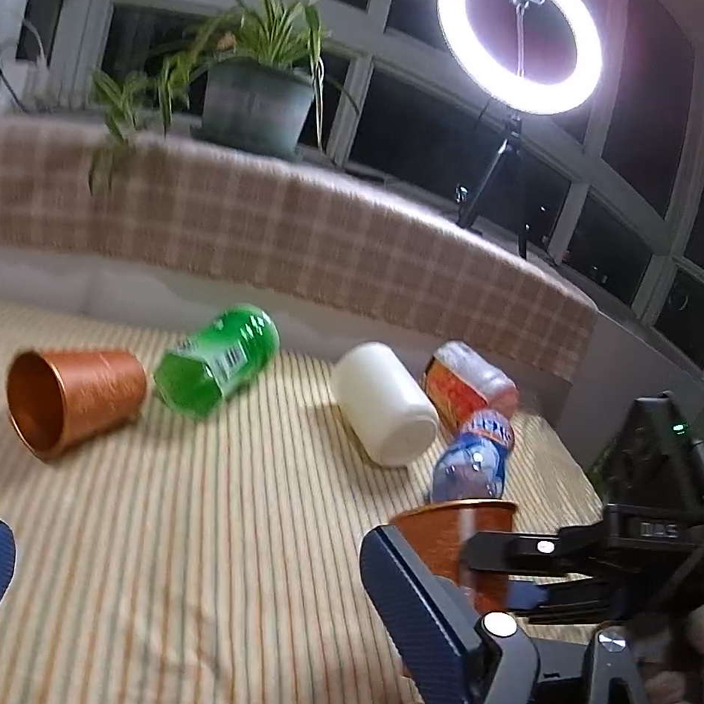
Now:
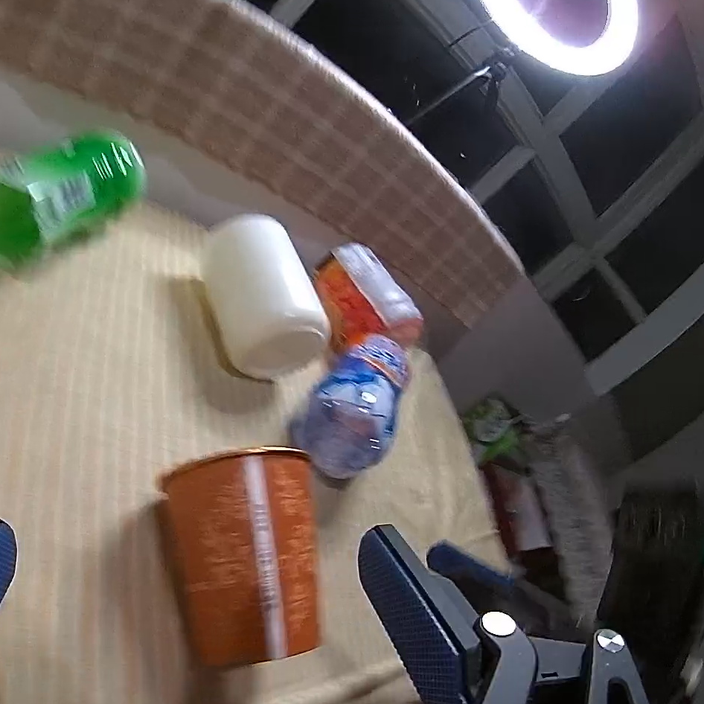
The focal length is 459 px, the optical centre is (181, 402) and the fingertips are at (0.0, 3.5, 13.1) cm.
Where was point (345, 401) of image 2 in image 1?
[459, 465]
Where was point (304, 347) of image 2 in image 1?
[422, 434]
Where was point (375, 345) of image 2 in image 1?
[480, 418]
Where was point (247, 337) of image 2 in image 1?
[378, 436]
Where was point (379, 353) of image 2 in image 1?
[483, 423]
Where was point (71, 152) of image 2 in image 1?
[220, 326]
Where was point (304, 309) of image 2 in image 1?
[415, 404]
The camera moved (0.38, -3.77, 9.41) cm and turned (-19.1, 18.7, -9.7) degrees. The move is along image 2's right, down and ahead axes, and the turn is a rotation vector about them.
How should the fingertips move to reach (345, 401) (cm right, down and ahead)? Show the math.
Match in image 1: (459, 465)
Lens distortion: too large to triangulate
Estimated depth ≈ 27.0 cm
Right of the camera ≈ 10.1 cm
Down from the camera ≈ -0.1 cm
Offset = (right, down, depth) - fingertips = (10.1, -0.1, 27.0) - (0.0, 3.5, 13.1) = (10.1, -3.6, 13.9) cm
Would closing now pinch that exact spot? no
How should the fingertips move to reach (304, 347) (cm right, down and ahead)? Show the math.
Match in image 1: (422, 434)
Lens distortion: too large to triangulate
Estimated depth ≈ 29.1 cm
Right of the camera ≈ 8.0 cm
Down from the camera ≈ -3.6 cm
Offset = (right, down, depth) - fingertips = (8.0, -3.6, 29.1) - (0.0, 3.5, 13.1) = (8.0, -7.1, 16.0) cm
Would closing now pinch that exact spot? no
